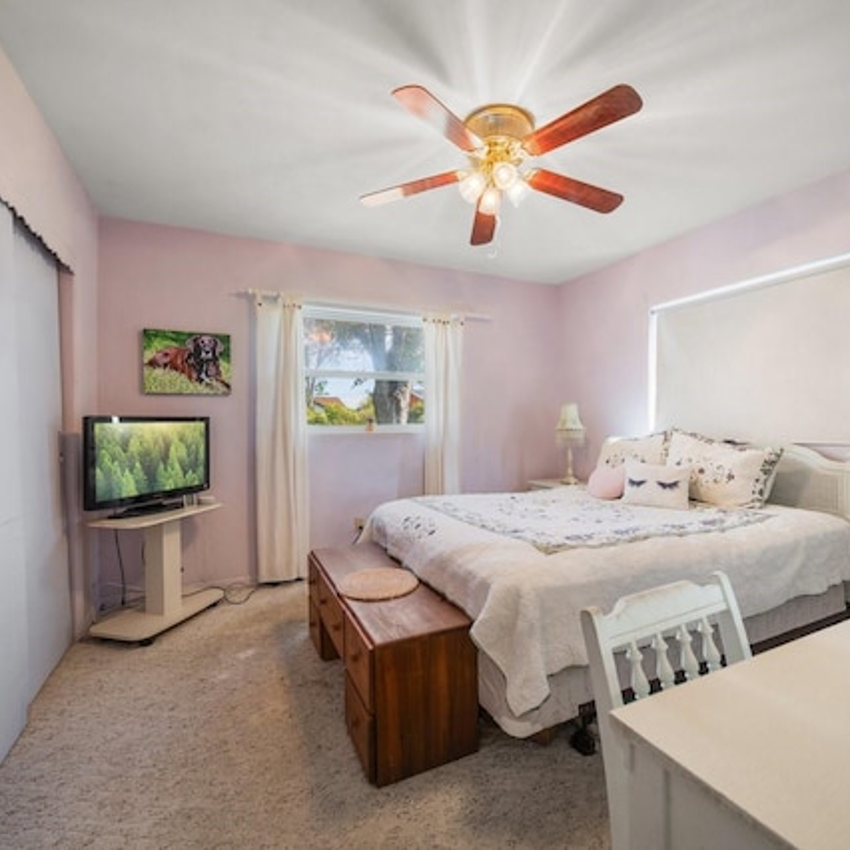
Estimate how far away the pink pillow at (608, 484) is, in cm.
307.3
